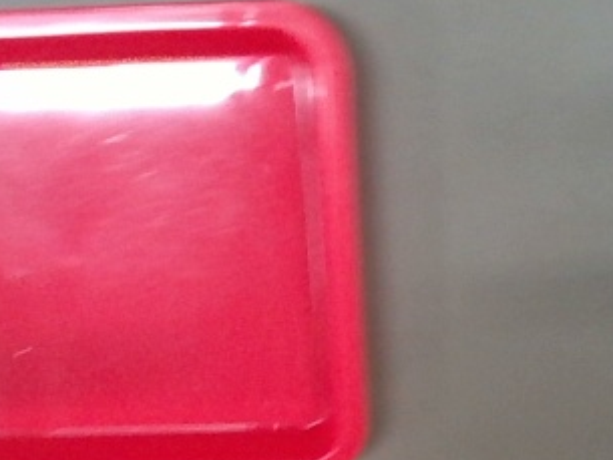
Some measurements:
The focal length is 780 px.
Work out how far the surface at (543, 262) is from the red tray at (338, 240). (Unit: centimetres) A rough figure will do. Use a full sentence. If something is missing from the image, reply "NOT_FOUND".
The surface at (543, 262) and the red tray at (338, 240) sit about 12 centimetres from each other.
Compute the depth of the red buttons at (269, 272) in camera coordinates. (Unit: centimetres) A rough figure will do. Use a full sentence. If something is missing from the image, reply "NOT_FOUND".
NOT_FOUND
